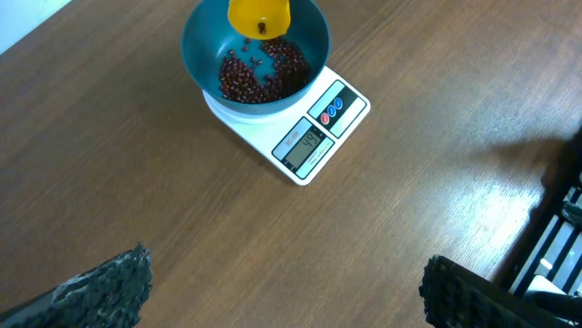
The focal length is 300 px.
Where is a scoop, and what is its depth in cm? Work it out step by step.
Location: (259, 15)
Edge pixels: (229, 20), (290, 20)
Size in pixels = 290 − 229 = 61 px
True size ≈ 6.5 cm
Distance from the camera = focal length × true size ÷ size in pixels = 300 × 6.5 ÷ 61 = 32.0 cm
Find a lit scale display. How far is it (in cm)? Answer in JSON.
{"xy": [306, 144], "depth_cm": 39.0}
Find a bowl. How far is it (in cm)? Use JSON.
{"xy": [205, 46], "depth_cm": 37.2}
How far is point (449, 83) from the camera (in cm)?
43.6
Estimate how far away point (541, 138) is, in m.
0.415
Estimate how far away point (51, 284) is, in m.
0.360
